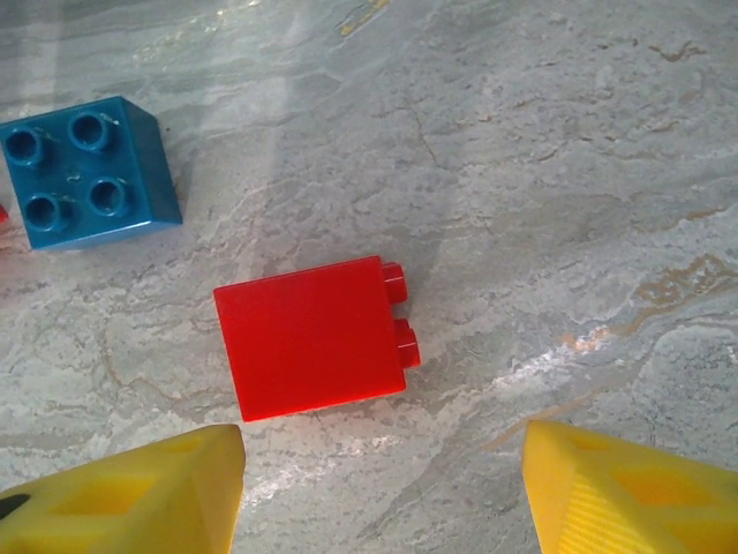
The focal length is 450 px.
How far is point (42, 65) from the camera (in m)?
0.126
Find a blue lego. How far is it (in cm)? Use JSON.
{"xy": [87, 173], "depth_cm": 11.0}
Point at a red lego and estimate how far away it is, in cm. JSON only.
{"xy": [308, 337], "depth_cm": 10.4}
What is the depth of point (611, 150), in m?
0.131
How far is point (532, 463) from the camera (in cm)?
8.8
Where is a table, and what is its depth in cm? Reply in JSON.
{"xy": [554, 173], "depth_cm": 13.1}
